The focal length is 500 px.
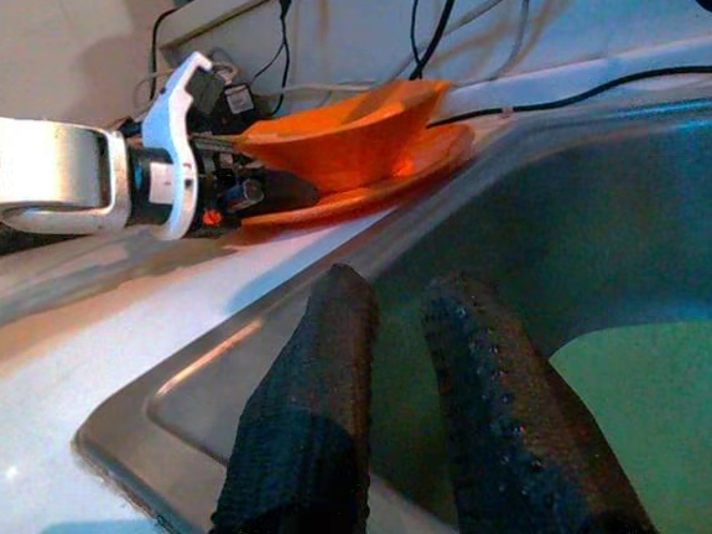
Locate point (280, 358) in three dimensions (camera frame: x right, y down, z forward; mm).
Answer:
(-11, 14, 76)

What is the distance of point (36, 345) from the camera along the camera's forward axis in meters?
0.266

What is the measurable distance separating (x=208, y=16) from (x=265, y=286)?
611 mm

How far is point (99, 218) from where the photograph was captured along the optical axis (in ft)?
0.897

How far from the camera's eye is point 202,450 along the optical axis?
0.434 ft

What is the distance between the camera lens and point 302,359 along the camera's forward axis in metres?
0.072

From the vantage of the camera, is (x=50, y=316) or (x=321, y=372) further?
(x=50, y=316)

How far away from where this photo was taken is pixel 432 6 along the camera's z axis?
1.541ft

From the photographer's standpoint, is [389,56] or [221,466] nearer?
[221,466]

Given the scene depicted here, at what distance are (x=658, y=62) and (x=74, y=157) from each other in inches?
16.59

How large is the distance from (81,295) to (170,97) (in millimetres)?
141

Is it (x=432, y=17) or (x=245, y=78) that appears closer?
(x=432, y=17)

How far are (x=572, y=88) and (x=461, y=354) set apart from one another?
42.9 centimetres

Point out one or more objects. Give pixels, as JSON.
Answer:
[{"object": "white wall", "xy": [383, 10]}]

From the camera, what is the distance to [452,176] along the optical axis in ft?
1.004

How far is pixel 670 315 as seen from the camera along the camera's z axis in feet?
1.060

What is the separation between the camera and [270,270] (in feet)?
0.851

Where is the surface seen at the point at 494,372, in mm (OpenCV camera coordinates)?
(19, 14, 67)
